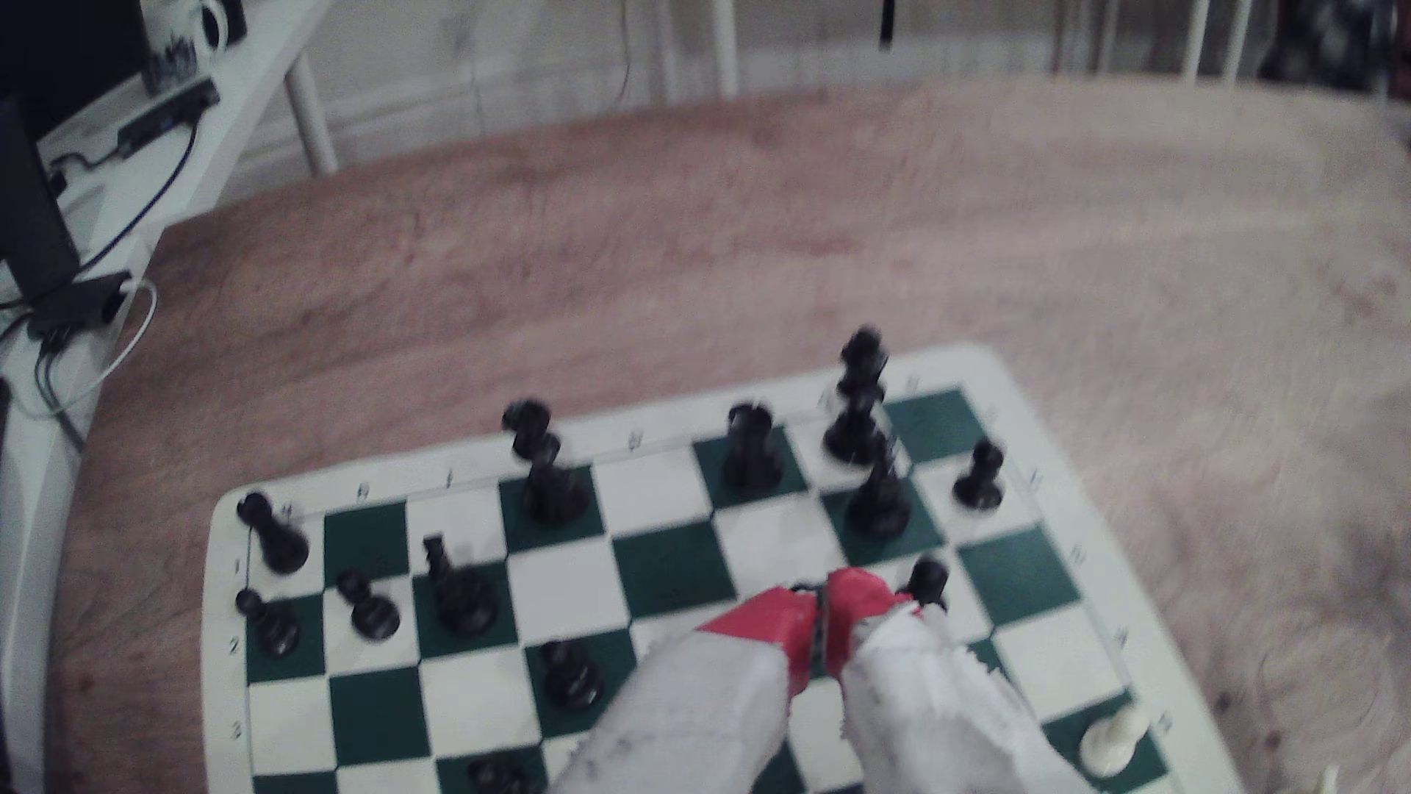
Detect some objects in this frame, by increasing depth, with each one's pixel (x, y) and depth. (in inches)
1. white chess pawn: [1108, 745], 9.2 in
2. black chess piece: [573, 681], 10.2 in
3. black chess piece: [929, 577], 10.3 in
4. green and white chessboard: [329, 666], 10.6 in
5. black chess piece: [277, 631], 10.6 in
6. black chess piece: [466, 604], 10.7 in
7. black chess piece: [374, 617], 10.8 in
8. black chess piece: [529, 419], 10.9 in
9. black chess piece: [285, 550], 11.4 in
10. black chess piece: [880, 508], 11.7 in
11. black chess piece: [553, 495], 11.9 in
12. black chess piece: [979, 490], 12.0 in
13. black chess piece: [752, 462], 12.2 in
14. black chess piece: [852, 439], 12.4 in

